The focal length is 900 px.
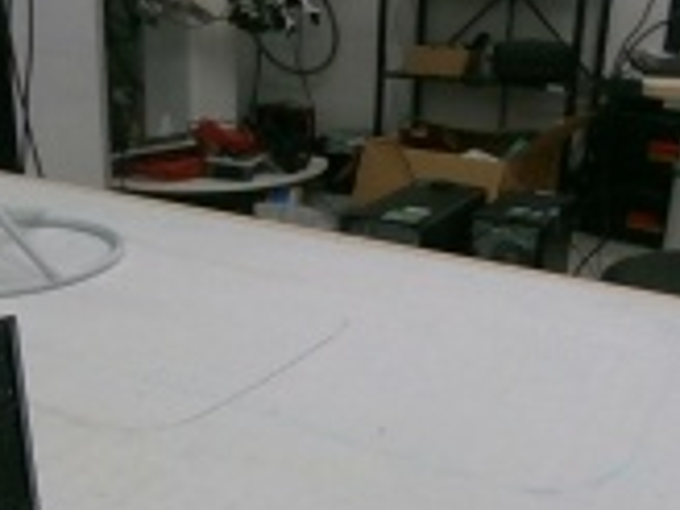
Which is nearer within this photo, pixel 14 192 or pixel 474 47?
pixel 14 192

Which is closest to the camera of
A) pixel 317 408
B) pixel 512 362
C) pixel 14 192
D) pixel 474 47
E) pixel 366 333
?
pixel 317 408

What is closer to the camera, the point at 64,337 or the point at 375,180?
the point at 64,337

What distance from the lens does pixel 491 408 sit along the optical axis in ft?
1.039

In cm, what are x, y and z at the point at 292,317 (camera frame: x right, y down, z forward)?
(-2.1, 2.8, 39.7)

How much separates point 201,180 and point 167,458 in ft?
8.971

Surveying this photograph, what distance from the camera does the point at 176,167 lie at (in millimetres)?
3004

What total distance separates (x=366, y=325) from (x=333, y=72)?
327.6 centimetres

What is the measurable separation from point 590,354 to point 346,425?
0.120 m

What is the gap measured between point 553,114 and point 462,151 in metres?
0.475

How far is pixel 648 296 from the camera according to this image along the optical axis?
44.0 cm

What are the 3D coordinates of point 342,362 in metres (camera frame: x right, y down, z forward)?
(0.001, 0.043, 0.352)

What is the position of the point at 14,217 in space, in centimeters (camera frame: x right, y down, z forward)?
(-19.3, -2.2, 53.1)

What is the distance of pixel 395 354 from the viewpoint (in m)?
0.360

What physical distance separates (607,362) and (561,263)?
163.4 cm

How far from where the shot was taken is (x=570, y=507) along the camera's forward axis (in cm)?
25.8

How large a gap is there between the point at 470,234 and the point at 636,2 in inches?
60.99

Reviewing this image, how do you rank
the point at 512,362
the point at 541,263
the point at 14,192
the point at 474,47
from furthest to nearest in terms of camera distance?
the point at 474,47, the point at 541,263, the point at 14,192, the point at 512,362

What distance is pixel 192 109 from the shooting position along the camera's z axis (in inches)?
122.36

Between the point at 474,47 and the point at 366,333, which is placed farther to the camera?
the point at 474,47

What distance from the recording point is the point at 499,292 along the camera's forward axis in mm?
438

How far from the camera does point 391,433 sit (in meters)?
0.296

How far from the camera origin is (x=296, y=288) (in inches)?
17.10
